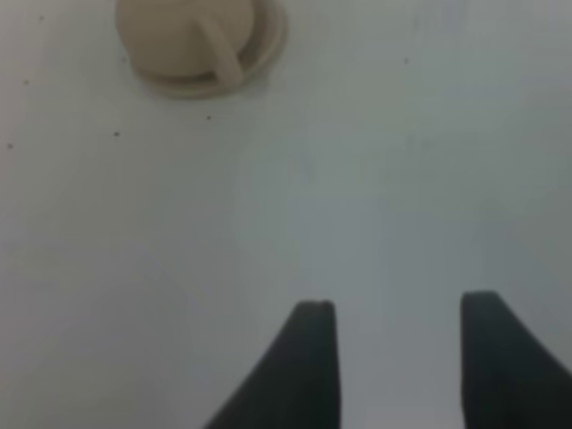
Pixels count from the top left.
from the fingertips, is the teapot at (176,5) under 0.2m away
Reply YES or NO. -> NO.
